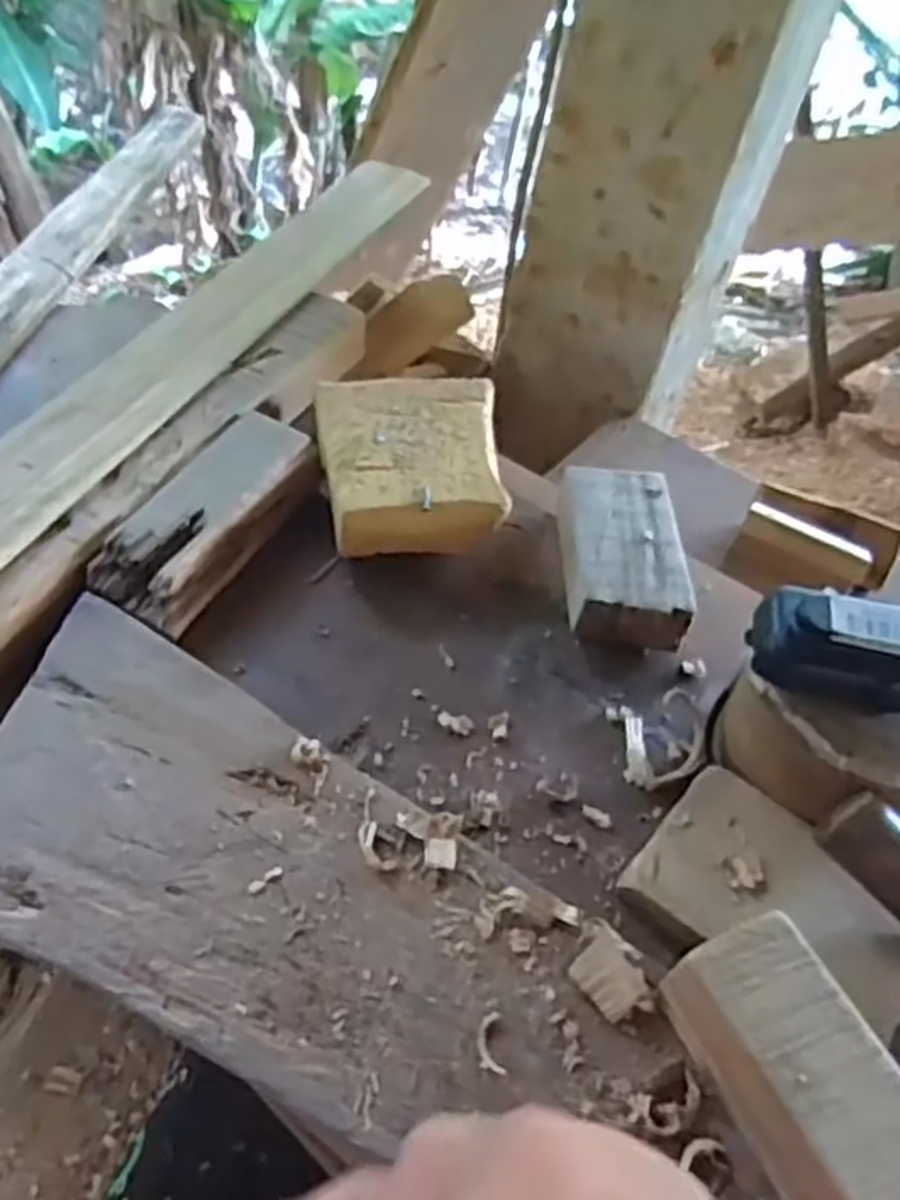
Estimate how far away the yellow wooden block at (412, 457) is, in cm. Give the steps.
Edge pixels: (319, 457), (498, 457)
Physical size ≈ 11.1 cm
Size in the image = 498 - 319 = 179 px
Focal length ≈ 950 px
Distance = focal length × physical size / size in the image = 950 × 11.1 / 179 = 58.9 cm
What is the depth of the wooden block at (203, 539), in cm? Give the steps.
Edge pixels: (291, 426), (122, 608)
Physical size ≈ 14.6 cm
Size in the image = √((291 - 122)² + (608 - 426)²) = 248 px
Distance = focal length × physical size / size in the image = 950 × 14.6 / 248 = 55.9 cm
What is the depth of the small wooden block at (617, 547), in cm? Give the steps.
Edge pixels: (617, 469), (639, 650)
Physical size ≈ 10.7 cm
Size in the image = √((639 - 617)² + (650 - 469)²) = 182 px
Distance = focal length × physical size / size in the image = 950 × 10.7 / 182 = 55.9 cm
